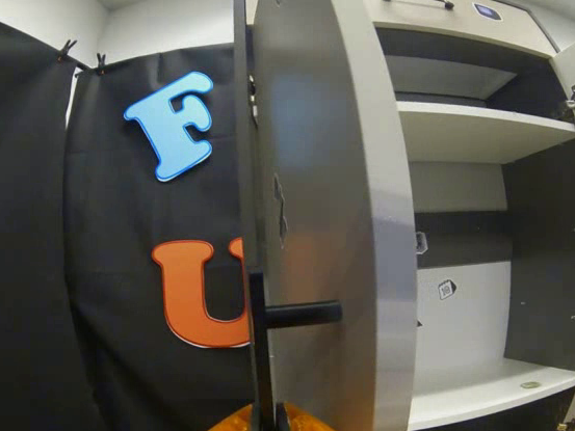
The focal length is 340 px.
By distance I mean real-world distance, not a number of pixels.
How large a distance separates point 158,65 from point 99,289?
71.2 centimetres

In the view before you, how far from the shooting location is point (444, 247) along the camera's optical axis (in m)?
0.57

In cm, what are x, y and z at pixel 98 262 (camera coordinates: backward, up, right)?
(-70.2, -11.4, -45.6)

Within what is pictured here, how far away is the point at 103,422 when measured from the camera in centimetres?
60.2

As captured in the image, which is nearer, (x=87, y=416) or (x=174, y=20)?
(x=87, y=416)

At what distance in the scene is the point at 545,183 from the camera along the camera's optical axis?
438mm

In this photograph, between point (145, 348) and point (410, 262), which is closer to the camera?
point (410, 262)

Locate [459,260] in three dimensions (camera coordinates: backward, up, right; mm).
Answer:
(-565, -86, 325)

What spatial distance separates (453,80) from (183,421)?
103.8 cm

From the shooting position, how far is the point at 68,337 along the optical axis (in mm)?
616

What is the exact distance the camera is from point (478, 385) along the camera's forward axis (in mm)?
394

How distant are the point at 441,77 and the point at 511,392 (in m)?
0.59

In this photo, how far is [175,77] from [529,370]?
1.10 metres

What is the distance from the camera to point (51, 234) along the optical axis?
0.65 m

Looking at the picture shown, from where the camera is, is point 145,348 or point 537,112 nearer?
point 537,112

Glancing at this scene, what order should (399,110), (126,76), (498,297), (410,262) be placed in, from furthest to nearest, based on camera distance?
(126,76) → (498,297) → (399,110) → (410,262)

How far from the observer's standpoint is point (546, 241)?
442 millimetres

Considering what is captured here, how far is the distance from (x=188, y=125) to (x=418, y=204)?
0.58 m

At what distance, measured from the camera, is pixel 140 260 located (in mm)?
716

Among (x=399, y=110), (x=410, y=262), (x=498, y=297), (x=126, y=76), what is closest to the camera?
(x=410, y=262)

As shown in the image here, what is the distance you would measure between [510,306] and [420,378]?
0.822 ft

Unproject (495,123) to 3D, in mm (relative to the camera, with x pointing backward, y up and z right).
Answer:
(-365, 150, 272)

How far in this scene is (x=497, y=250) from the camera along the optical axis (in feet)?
1.84
